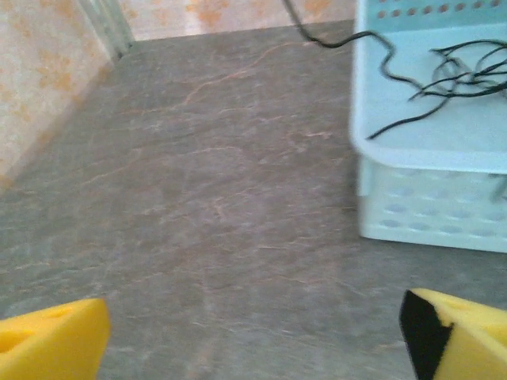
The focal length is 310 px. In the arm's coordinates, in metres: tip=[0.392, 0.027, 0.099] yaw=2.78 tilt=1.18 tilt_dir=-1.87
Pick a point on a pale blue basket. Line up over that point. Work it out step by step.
Pale blue basket: at (432, 188)
Going straight down, the gripper lands at: (280, 370)
Offset right in the picture ≈ 0.076 m
Offset up in the picture ≈ 0.054 m
Picture right, in the arm's axes = (cos(yaw), sin(yaw)) = (cos(2.78), sin(2.78)) = (-0.935, 0.354)
Picture up, in the arm's axes = (-sin(yaw), cos(yaw)) = (-0.354, -0.935)
Move = offset right * picture right + offset up * picture up = 0.076 * (-0.935, 0.354) + 0.054 * (-0.354, -0.935) = (-0.090, -0.024) m
Goal = tip + move = (0.392, 0.027) + (-0.090, -0.024) = (0.302, 0.003) m
Length of the move = sqrt((-0.090)^2 + (-0.024)^2) = 0.093 m
Already lined up (within 0.02 m)? 0.093 >= 0.02, so no
